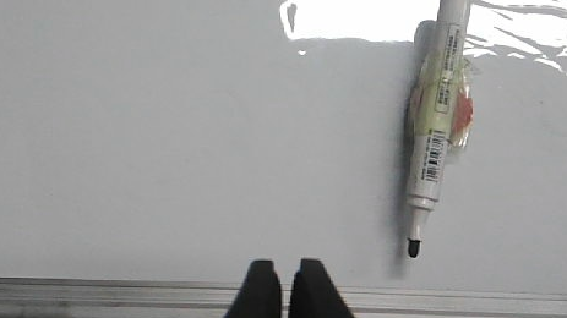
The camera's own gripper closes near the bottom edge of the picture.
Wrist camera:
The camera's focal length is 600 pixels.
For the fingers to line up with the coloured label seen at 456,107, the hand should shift 8.0 centimetres right.
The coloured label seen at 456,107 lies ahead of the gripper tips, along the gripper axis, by 16.6 centimetres.
